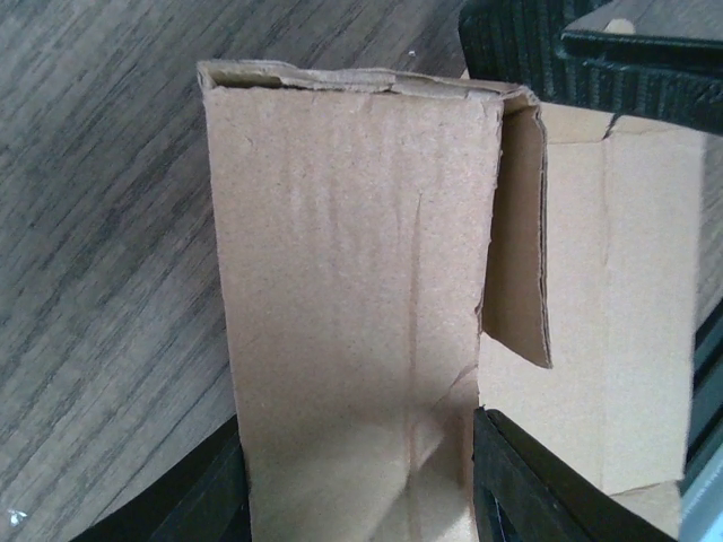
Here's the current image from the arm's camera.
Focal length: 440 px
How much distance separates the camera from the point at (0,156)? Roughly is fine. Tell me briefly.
The camera is 13 cm from the point at (0,156).

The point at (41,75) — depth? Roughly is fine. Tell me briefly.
That's 13 cm.

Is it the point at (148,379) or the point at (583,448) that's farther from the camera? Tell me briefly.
The point at (583,448) is further away.

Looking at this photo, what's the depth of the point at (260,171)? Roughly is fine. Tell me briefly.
That's 7 cm.

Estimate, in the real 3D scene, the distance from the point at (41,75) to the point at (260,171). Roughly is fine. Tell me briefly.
~11 cm

